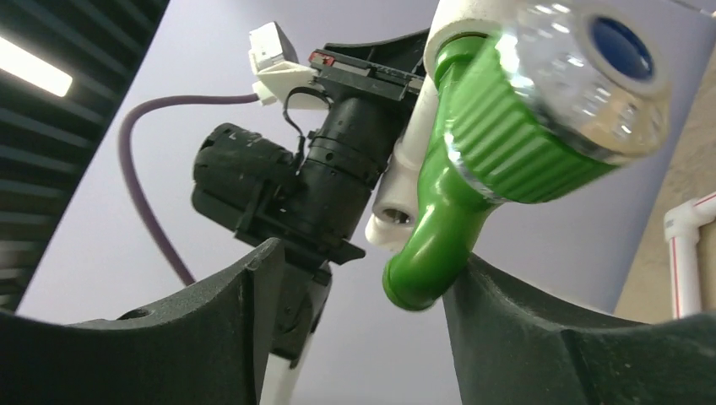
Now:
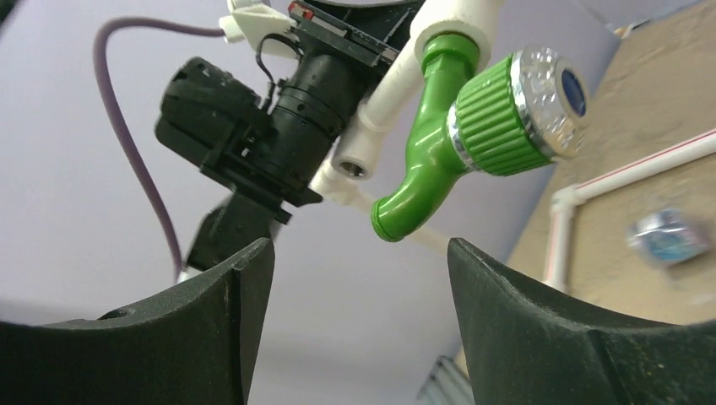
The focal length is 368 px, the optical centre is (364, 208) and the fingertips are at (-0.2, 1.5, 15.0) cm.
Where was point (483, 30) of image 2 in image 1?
[502, 23]
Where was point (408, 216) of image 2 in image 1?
[421, 276]
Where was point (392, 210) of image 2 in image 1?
[402, 269]
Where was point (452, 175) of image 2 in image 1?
[475, 213]
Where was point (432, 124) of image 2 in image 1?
[438, 150]
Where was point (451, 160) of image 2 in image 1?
[464, 193]
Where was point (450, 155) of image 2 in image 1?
[461, 186]
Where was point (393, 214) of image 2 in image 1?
[404, 274]
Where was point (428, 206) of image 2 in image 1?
[451, 258]
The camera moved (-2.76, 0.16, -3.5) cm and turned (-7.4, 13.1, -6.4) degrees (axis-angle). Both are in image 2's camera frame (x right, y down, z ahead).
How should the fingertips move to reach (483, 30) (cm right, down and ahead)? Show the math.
In image 1: (502, 23)
Lens distortion: small
Corrected for the turn = (502, 23) rotated by (7.4, -13.1, 6.4) degrees = (441, -14)
Disparity in y = -14 − 30 = -44 px
Pixels from centre = -14 − 208 = -222 px
Depth = (focal length × move down − pixels from centre × move ahead) / disparity = (368 × 0.16 − (-222) × (-3.5)) / (-44) = (58.88 − 777) / (-44) = -718.12 / (-44) = 16.3 cm
Right of the camera = (x − centre x) × depth / focal length = (483 − 364) × 16.3 / 368 = 5.3 cm
Down from the camera = (y − centre y) × depth / focal length = (30 − 208) × 16.3 / 368 = -7.9 cm
Offset = (right, down, depth) − fingertips = (5.3, -7.9, 16.3) − (-0.2, 1.5, 15.0) = (5.5, -9.4, 1.3) cm
Between the fingers? no
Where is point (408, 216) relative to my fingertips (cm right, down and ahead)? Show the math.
In image 1: (421, 276)
Lens distortion: small
Corrected for the turn = (421, 276) rotated by (7.4, -13.1, 6.4) degrees = (331, 228)
Disparity in x = 331 − 408 = -77 px
Pixels from centre = 331 − 364 = -33 px
Depth = (focal length × move right − pixels from centre × move ahead) / disparity = (368 × (-2.76) − (-33) × (-3.5)) / (-77) = (-1015.68 − 115.5) / (-77) = -1131.18 / (-77) = 14.7 cm
Right of the camera = (x − centre x) × depth / focal length = (408 − 364) × 14.7 / 368 = 1.8 cm
Down from the camera = (y − centre y) × depth / focal length = (216 − 208) × 14.7 / 368 = 0.3 cm
Offset = (right, down, depth) − fingertips = (1.8, 0.3, 14.7) − (-0.2, 1.5, 15.0) = (2.0, -1.2, -0.3) cm
Between the fingers? maybe
